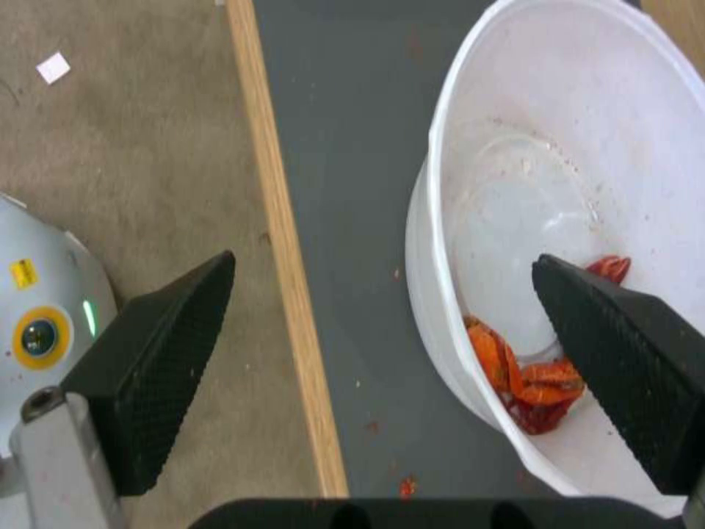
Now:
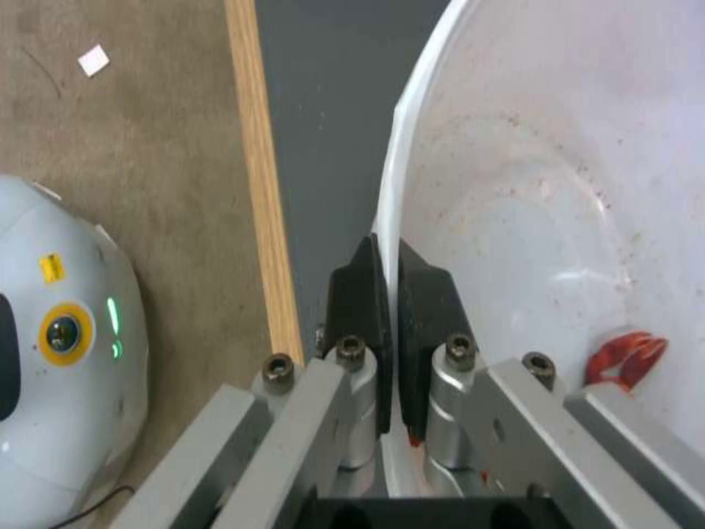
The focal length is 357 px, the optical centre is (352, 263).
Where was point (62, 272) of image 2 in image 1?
[35, 276]
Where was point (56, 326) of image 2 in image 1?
[32, 330]
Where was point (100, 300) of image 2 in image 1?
[76, 303]
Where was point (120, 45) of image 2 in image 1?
[81, 53]
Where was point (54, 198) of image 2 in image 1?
[20, 206]
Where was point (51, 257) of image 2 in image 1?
[22, 262]
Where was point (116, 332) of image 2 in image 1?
[93, 335]
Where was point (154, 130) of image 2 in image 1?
[121, 136]
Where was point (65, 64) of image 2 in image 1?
[23, 72]
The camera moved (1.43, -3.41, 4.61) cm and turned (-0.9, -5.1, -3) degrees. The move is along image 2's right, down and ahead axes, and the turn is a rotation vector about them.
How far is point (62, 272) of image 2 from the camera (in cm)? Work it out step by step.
Match in image 1: (35, 276)
Lens distortion: small
Without the rotation = (35, 276) rotated by (0.9, 5.1, 3) degrees = (88, 255)
Parallax in x = 88 - 62 = 26 px
Pixels from centre = 88 - 352 = -264 px
Depth = (focal length · move right - pixels from centre · move ahead) / parallax = (357 · 1.43 - (-264) · 4.61) / 26 = (510.51 - (-1217.04)) / 26 = 1727.55 / 26 = 66.4 cm
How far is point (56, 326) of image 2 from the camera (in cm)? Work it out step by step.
Match in image 1: (32, 330)
Lens distortion: small, but non-square pixels can throw off triangulation
Estimated depth ≈ 62.6 cm
